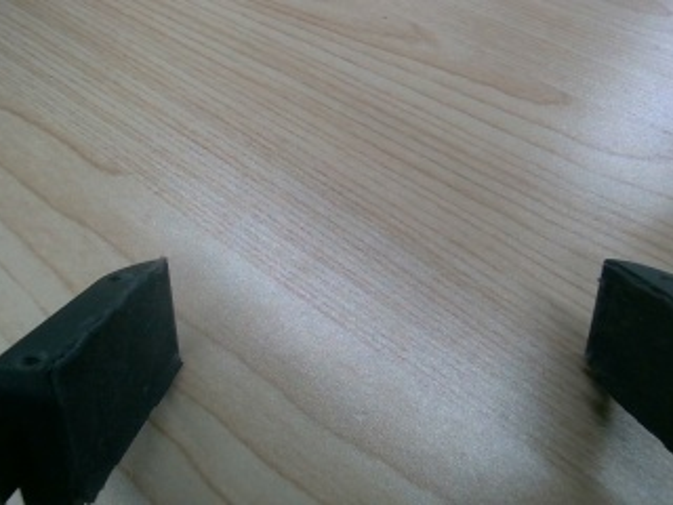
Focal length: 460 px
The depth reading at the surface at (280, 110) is 5.2in.
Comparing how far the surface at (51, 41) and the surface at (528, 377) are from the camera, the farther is the surface at (51, 41).
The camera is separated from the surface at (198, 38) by 5.8in.
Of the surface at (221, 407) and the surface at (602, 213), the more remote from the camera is the surface at (602, 213).
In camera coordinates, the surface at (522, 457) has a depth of 3.4in.
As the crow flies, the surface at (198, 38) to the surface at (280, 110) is 1.7in.
